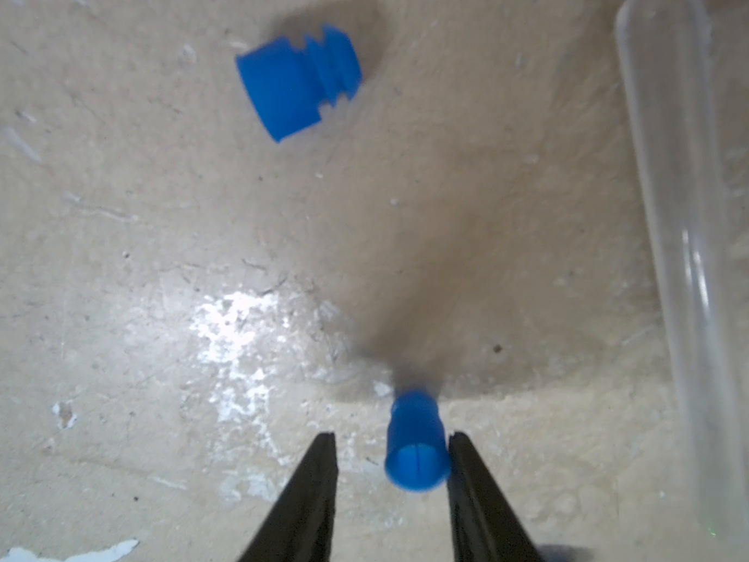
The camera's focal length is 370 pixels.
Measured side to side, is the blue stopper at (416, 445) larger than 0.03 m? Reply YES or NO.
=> NO.
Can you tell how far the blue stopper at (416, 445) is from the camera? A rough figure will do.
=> About 9 cm.
